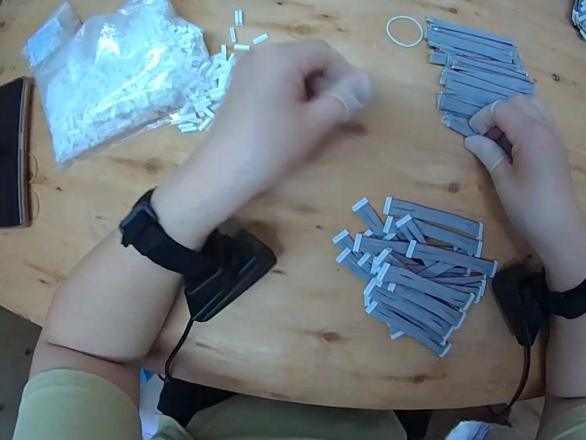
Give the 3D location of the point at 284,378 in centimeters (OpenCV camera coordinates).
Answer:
(-0.6, 13.7, 27.8)

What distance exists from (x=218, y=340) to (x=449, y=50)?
1.033ft

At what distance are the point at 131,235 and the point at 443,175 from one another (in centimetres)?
23.2

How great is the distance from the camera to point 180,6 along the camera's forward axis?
0.870 feet

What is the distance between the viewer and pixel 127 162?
0.28m

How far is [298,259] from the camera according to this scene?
27.4 centimetres

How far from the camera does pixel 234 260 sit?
21.6 centimetres

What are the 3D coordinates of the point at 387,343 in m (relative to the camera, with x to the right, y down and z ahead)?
(0.079, 0.104, 0.270)

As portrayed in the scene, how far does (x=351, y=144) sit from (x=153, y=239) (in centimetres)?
16.4

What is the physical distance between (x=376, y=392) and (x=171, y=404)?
291mm

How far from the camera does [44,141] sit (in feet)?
0.93

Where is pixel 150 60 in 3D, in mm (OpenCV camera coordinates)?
(-109, -120, 229)

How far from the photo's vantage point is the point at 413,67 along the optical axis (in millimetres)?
259

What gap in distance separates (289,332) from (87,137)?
0.776ft

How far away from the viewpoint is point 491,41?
24.2cm

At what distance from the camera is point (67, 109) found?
23.7 centimetres

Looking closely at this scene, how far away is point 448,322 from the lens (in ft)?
0.82
